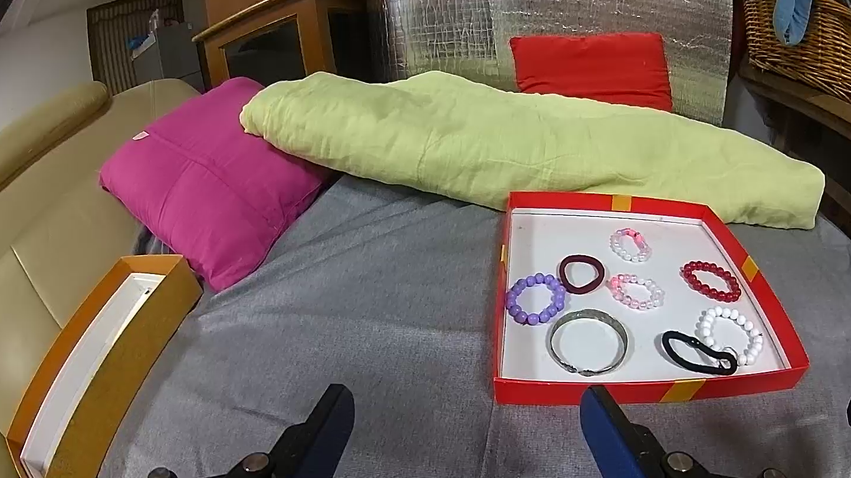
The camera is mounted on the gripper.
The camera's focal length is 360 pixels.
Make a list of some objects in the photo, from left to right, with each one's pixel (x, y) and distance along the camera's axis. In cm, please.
- magenta pillow: [216, 193]; 38.7 cm
- red shallow box: [541, 229]; 39.9 cm
- purple bead bracelet: [559, 292]; 30.9 cm
- dark red bracelet: [687, 271]; 31.4 cm
- white bead bracelet: [704, 331]; 25.3 cm
- black hair tie: [727, 365]; 23.1 cm

